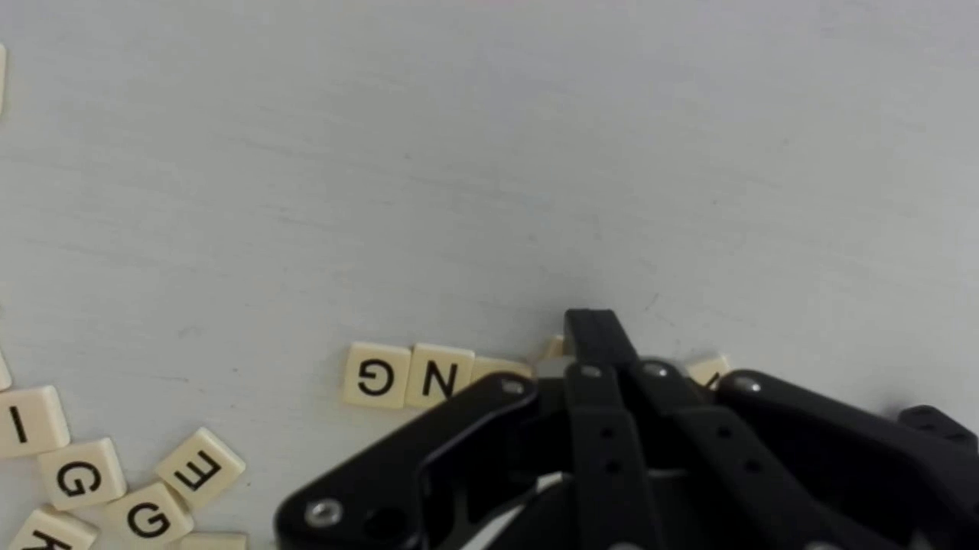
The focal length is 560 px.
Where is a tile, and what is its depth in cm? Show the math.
Position in the image: (82, 478)
Opposite edges: (73, 445), (90, 504)
Apparent span = √((90 - 73)² + (504 - 445)²) = 61 px
Actual span ≈ 1.9 cm
Distance = focal length · actual span / apparent span = 560 · 1.9 / 61 = 17.4 cm
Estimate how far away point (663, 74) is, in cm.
16.4
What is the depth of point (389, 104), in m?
0.16
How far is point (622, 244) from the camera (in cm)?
17.3
